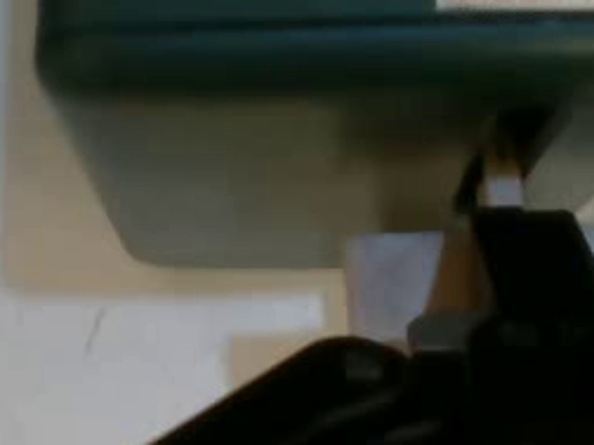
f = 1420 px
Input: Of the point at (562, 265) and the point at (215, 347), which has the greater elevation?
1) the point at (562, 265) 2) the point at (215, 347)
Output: 1
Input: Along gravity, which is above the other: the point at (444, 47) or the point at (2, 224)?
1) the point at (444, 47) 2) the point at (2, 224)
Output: 1
